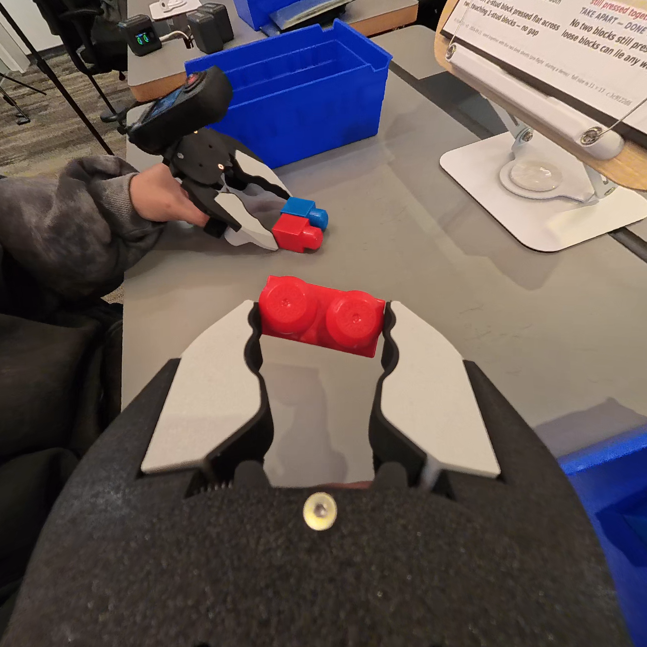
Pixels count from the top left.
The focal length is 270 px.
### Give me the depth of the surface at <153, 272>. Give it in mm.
Around 372 millimeters

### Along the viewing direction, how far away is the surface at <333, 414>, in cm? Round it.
Around 25 centimeters

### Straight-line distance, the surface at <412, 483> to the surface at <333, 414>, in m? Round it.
Around 0.19 meters

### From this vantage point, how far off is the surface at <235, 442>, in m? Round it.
Around 0.07 meters

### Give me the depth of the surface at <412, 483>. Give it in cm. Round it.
Around 7 centimeters

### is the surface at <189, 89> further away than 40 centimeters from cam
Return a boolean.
False

